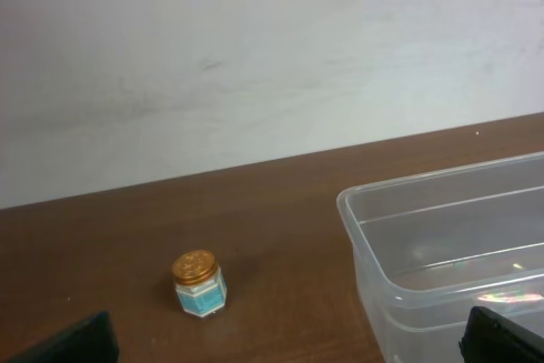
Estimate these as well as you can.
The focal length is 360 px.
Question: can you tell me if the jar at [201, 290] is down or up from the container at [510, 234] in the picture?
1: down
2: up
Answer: 1

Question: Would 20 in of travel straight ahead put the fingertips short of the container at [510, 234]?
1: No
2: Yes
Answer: 1

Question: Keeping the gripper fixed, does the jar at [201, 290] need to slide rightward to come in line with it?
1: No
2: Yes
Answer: 2

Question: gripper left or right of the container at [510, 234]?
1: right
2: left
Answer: 2

